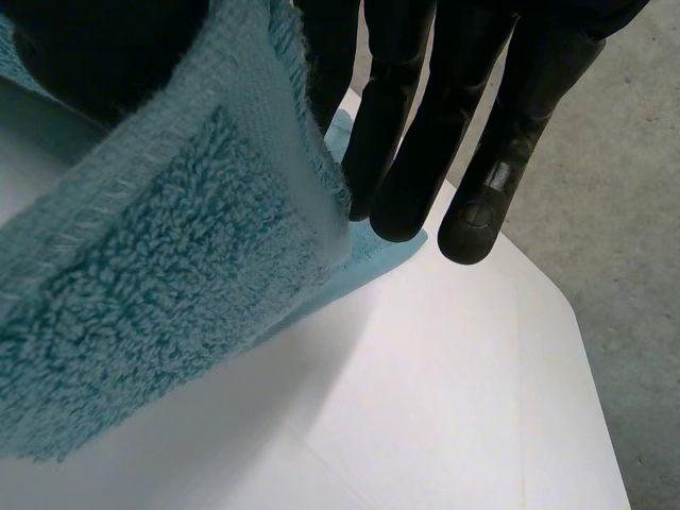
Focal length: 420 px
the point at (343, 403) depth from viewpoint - 198 millimeters
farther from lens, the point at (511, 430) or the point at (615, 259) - the point at (615, 259)
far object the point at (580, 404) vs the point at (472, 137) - the point at (472, 137)
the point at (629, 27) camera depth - 509 millimeters
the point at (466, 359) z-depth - 301 millimeters
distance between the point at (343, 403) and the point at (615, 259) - 578 millimeters
